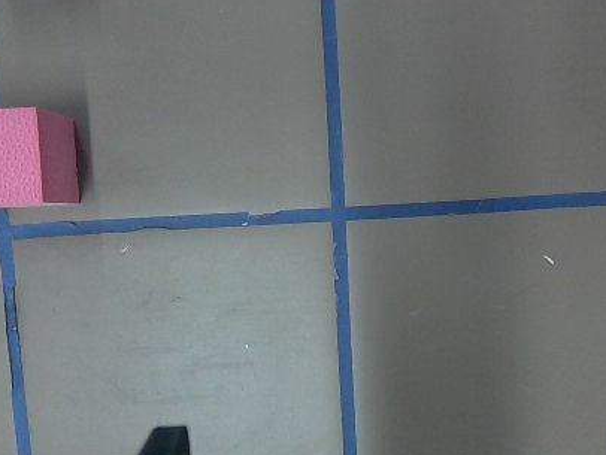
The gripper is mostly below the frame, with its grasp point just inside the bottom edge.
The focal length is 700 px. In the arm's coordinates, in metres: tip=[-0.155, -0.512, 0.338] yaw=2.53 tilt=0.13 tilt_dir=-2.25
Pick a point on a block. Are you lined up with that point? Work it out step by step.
Block: pixel (11, 155)
Spot straight below the gripper: (373, 285)
Gap right in the image ≈ -0.223 m
Gap up in the image ≈ 0.089 m
Image right, in the arm's axes = (cos(yaw), sin(yaw)) = (cos(2.53), sin(2.53)) = (-0.819, 0.574)
Image up, in the arm's axes = (-sin(yaw), cos(yaw)) = (-0.574, -0.819)
Move = gap right * image right + gap up * image up = -0.223 * (-0.819, 0.574) + 0.089 * (-0.574, -0.819) = (0.132, -0.201) m
New position = tip + move = (-0.155, -0.512) + (0.132, -0.201) = (-0.023, -0.713) m
Length of the move = sqrt(0.132^2 + (-0.201)^2) = 0.240 m
Lined up (within 0.02 m)? 0.240 >= 0.02, so no
